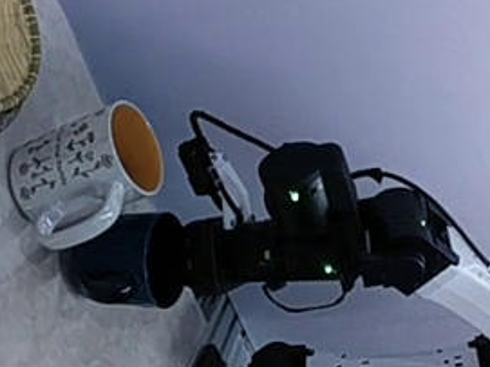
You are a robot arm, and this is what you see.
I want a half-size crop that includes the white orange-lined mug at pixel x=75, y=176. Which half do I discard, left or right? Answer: right
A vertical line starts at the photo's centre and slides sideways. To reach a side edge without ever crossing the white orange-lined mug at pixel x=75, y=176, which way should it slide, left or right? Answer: right
